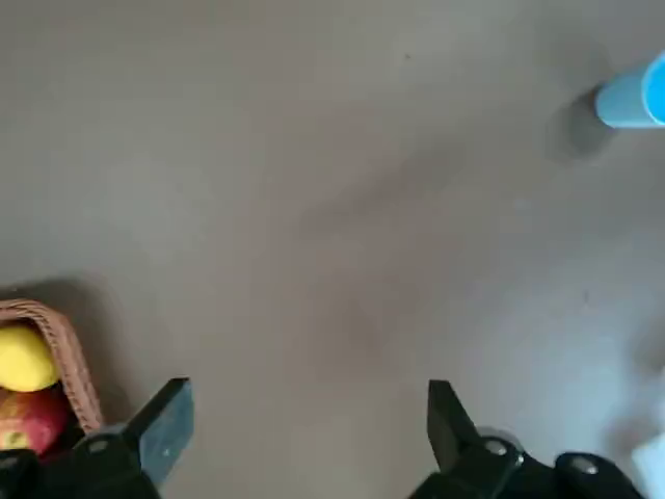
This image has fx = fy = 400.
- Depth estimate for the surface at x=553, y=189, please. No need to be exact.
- 508 millimeters
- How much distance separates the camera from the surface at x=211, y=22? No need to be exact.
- 419 millimeters
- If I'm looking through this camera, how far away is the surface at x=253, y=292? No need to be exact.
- 488 millimeters
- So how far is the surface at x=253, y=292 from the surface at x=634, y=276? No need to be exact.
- 515 millimeters
